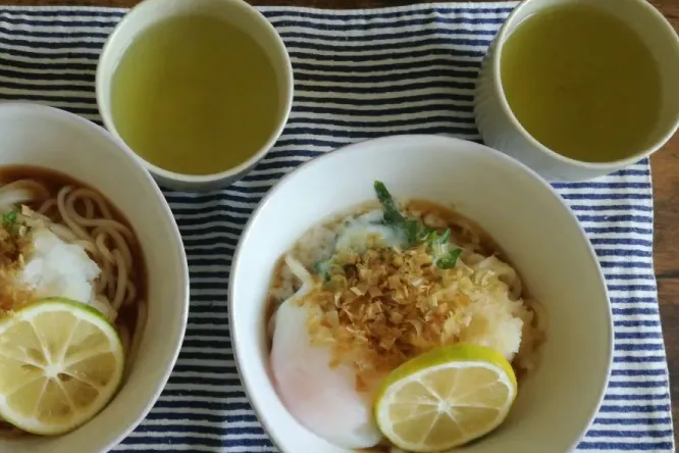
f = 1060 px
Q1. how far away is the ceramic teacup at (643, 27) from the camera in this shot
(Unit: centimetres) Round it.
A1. 49 cm

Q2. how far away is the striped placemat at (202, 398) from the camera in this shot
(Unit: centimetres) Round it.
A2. 49 cm

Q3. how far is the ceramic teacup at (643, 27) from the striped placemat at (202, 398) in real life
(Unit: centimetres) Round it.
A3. 27 cm

